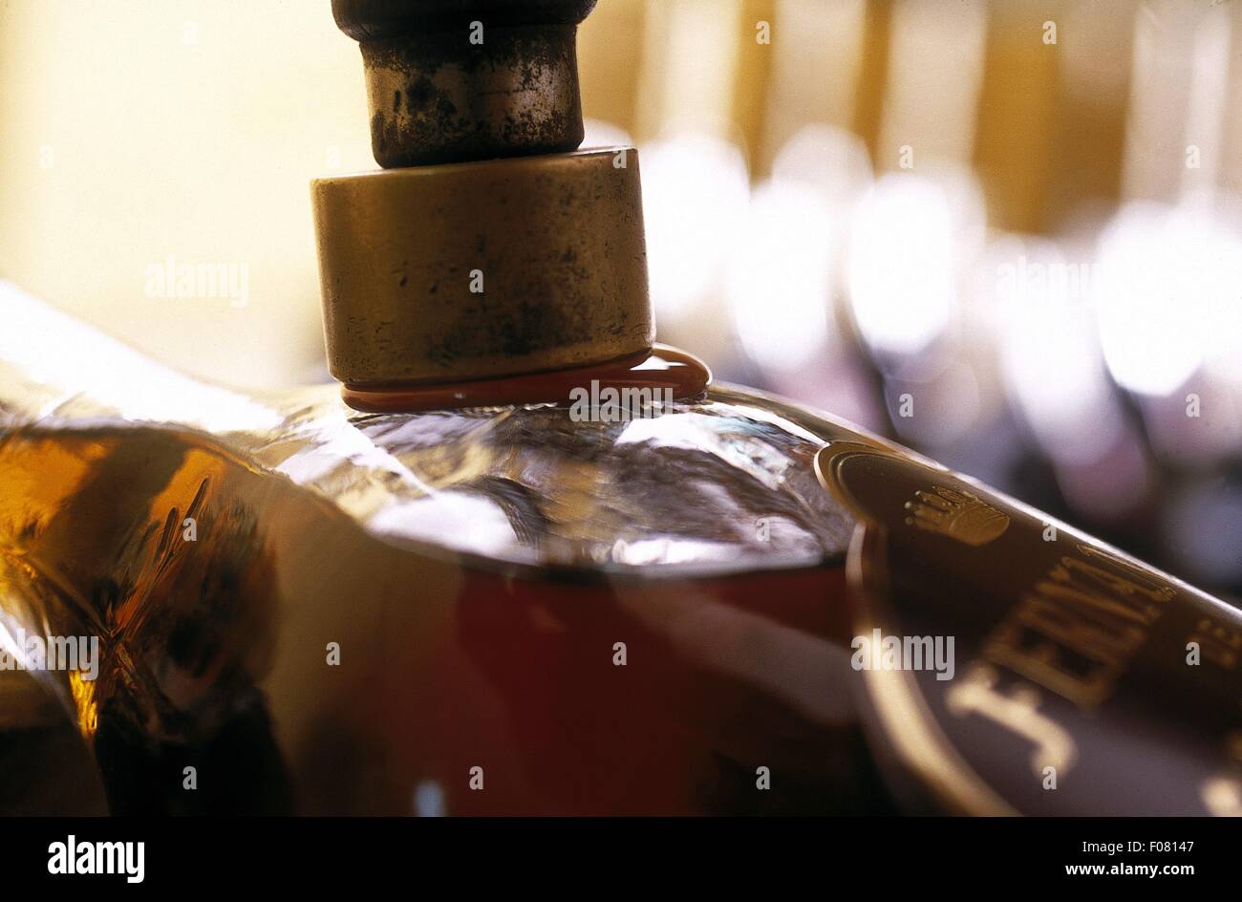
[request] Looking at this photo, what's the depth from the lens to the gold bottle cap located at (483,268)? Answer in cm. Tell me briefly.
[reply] Roughly 17.6 cm.
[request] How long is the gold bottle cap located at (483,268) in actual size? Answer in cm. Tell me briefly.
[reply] 3.2 cm, roughly.
